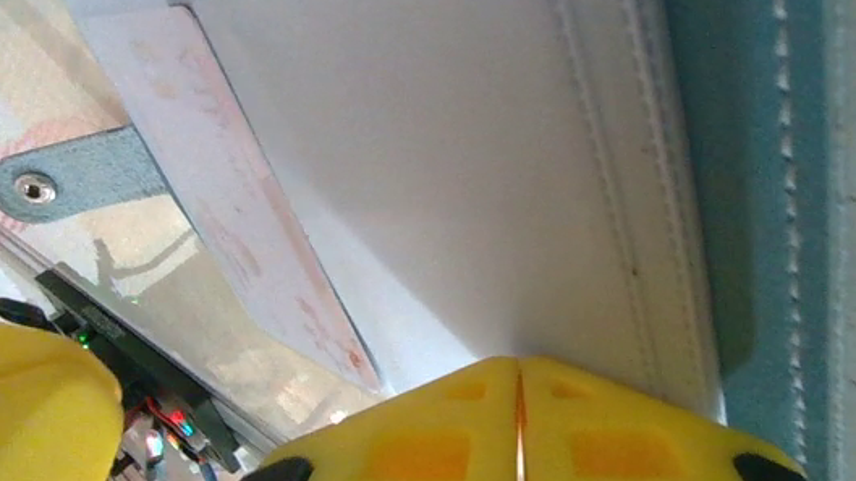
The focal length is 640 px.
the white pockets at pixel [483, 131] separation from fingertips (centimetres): 4.2
